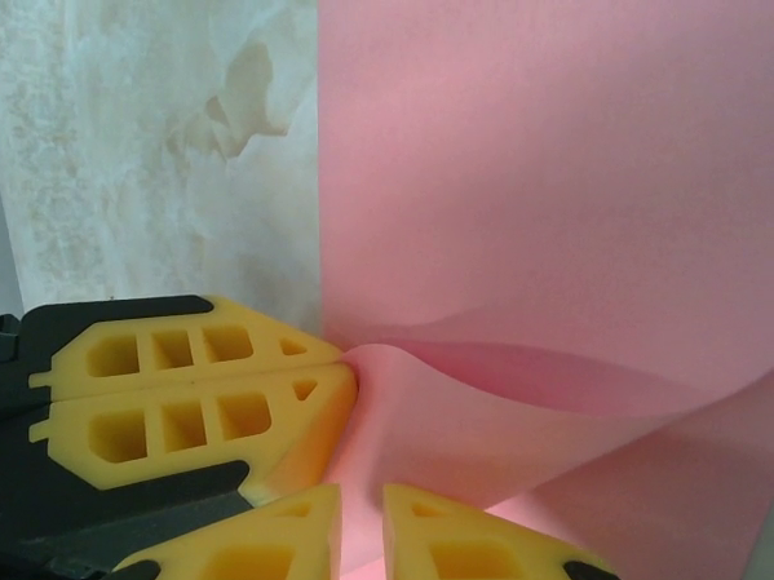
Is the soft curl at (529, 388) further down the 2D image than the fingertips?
No.
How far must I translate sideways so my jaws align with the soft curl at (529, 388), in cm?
Best guess: 2.9 cm right.
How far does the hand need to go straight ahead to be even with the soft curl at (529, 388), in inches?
It's 0.3 in.
